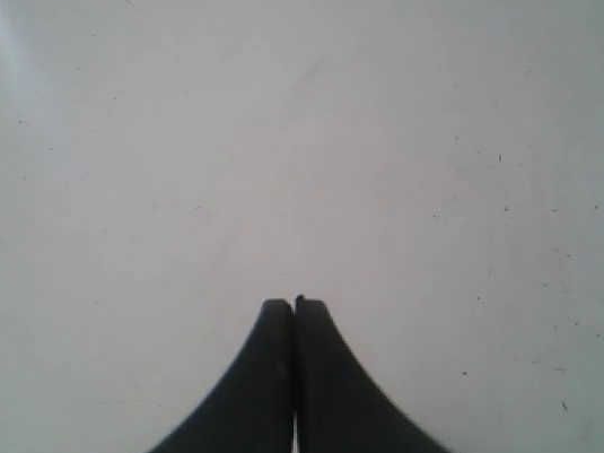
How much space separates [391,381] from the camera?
0.243m

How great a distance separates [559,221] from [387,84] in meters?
0.159

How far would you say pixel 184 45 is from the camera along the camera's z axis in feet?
1.504

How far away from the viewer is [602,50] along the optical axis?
414 millimetres

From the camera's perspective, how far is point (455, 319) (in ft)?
0.860

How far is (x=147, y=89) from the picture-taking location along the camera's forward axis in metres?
0.413

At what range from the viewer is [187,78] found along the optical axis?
422mm

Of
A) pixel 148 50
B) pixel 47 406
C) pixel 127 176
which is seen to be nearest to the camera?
pixel 47 406

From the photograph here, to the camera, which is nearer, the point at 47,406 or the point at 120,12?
the point at 47,406

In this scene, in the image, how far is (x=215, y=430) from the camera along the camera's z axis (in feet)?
0.236

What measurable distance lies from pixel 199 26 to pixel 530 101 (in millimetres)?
282

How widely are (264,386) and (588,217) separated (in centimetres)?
26.9

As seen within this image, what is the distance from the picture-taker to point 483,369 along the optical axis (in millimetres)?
245

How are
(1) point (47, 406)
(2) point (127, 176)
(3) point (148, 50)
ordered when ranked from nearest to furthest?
(1) point (47, 406) < (2) point (127, 176) < (3) point (148, 50)

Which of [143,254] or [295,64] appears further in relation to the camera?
[295,64]

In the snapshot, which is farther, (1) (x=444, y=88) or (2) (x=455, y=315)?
(1) (x=444, y=88)

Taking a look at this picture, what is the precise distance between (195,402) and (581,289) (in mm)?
185

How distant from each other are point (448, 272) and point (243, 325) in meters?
0.104

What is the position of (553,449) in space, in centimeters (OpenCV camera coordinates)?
(9.5, 8.4, 22.2)

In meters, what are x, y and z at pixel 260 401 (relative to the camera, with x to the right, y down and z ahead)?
(-0.006, 0.024, 0.080)

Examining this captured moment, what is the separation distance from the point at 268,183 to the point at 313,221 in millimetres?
43

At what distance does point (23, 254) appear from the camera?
0.998 feet

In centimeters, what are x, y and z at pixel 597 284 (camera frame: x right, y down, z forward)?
(13.9, 2.7, 27.1)
